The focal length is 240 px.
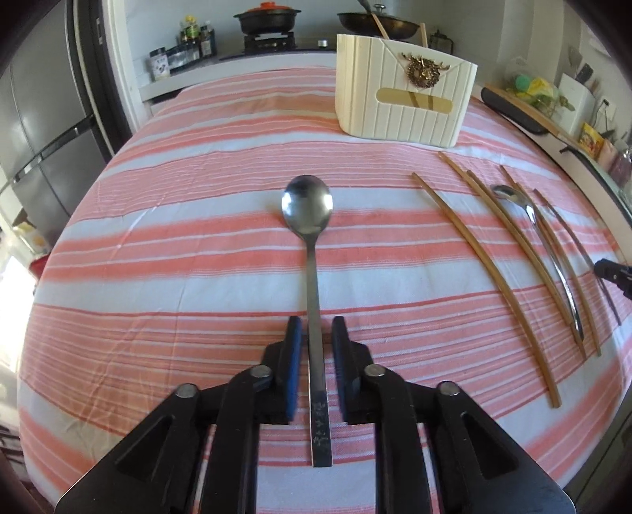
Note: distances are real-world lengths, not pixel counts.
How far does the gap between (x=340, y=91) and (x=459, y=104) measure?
0.148 metres

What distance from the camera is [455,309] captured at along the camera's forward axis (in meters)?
0.129

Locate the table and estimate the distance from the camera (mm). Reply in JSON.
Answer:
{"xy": [166, 222], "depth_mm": 172}

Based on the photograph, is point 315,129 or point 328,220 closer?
point 328,220

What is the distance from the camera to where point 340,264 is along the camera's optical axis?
149mm

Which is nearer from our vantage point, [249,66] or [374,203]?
[374,203]

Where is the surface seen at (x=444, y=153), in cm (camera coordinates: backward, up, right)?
(-24.2, 12.9, 15.7)

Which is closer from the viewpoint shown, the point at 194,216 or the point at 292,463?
the point at 292,463

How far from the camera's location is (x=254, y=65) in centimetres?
48.5

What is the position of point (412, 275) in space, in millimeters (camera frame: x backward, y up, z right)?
(-144, -9, 62)

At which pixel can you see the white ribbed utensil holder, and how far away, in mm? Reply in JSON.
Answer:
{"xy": [403, 99], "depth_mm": 209}

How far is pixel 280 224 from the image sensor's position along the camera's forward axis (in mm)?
169

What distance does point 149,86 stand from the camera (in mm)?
458

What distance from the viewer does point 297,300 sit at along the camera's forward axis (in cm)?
13.5

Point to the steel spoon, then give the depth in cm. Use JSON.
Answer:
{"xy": [312, 253], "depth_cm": 15.2}

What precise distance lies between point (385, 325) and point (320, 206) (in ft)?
0.284

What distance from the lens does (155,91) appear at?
475 millimetres

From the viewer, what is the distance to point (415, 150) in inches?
9.46

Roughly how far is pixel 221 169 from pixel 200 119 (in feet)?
0.584

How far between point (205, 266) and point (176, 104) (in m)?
0.474
